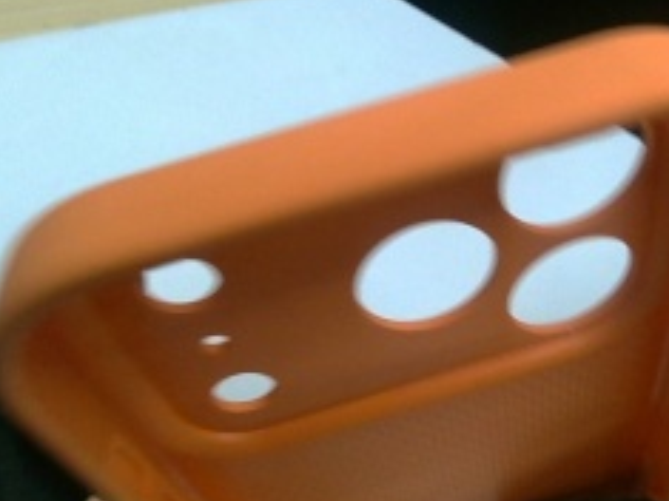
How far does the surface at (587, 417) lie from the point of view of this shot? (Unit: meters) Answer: 0.096
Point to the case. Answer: (382, 493)
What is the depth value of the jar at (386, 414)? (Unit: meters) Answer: not visible
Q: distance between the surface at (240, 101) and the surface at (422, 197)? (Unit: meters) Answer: 0.315
